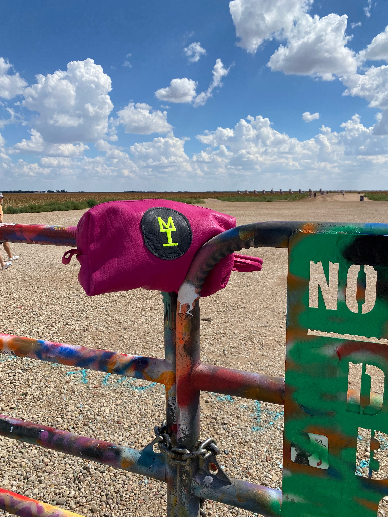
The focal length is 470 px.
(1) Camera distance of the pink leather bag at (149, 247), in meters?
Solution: 0.566
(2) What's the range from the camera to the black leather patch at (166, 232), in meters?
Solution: 0.575
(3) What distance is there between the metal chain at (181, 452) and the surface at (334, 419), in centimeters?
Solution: 21.5
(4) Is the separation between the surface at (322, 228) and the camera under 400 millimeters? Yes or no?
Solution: No.
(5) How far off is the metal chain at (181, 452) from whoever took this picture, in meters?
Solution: 0.622
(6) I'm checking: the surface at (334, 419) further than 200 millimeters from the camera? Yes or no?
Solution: Yes.
